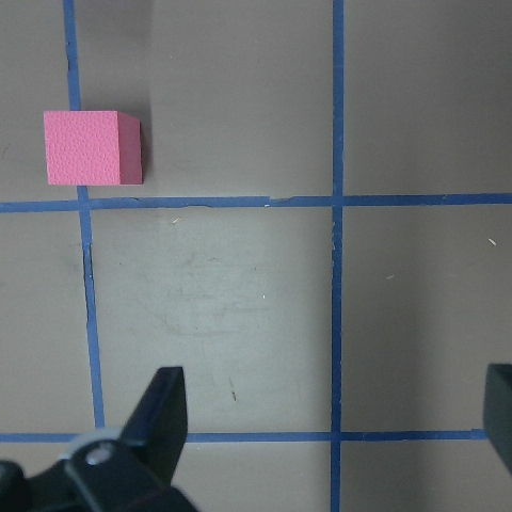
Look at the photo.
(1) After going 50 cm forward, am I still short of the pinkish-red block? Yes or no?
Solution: No
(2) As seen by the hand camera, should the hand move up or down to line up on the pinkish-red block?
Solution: Up
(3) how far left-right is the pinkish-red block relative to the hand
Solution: 18.6 cm to the left
